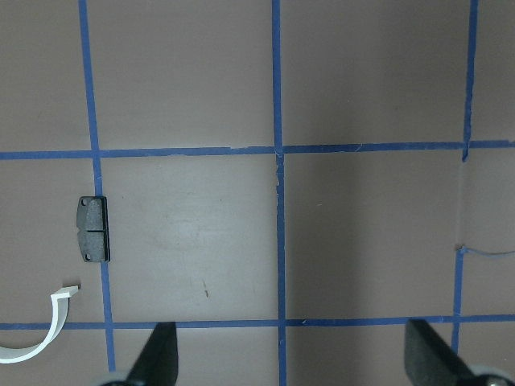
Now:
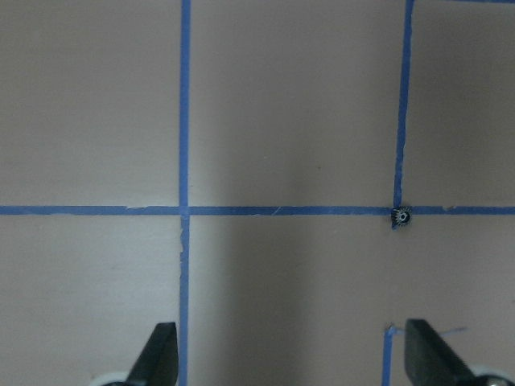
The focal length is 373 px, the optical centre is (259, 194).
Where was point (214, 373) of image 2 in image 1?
[306, 289]
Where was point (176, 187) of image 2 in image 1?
[272, 129]
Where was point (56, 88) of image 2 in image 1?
[171, 47]
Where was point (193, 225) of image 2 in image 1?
[287, 162]
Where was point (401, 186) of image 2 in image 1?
[470, 122]
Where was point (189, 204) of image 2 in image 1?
[283, 144]
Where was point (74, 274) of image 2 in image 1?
[188, 206]
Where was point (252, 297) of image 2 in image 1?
[337, 224]
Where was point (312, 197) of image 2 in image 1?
[390, 135]
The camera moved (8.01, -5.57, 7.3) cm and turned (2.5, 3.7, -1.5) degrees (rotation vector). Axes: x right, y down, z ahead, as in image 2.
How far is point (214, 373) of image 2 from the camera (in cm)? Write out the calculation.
In image 1: (306, 289)
Lens distortion: small
Without the rotation = (306, 289) rotated by (-2.5, -3.7, 1.5) degrees = (279, 307)
Shift in y = 307 - 373 = -66 px
Pixels from centre = 307 - 194 = 113 px
Depth = (focal length * move down - pixels from centre * move ahead) / shift = (373 * (-5.57) - 113 * 7.3) / (-66) = (-2077.61 - 824.9) / (-66) = -2902.51 / (-66) = 44.0 cm
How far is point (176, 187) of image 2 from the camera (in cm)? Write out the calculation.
In image 1: (272, 129)
Lens distortion: small
Without the rotation = (272, 129) rotated by (-2.5, -3.7, 1.5) degrees = (249, 146)
Shift in x = 249 - 176 = 73 px
Pixels from centre = 249 - 259 = -10 px
Depth = (focal length * move right - pixels from centre * move ahead) / shift = (373 * 8.01 - (-10) * 7.3) / 73 = (2987.73 - (-73)) / 73 = 3060.73 / 73 = 41.9 cm
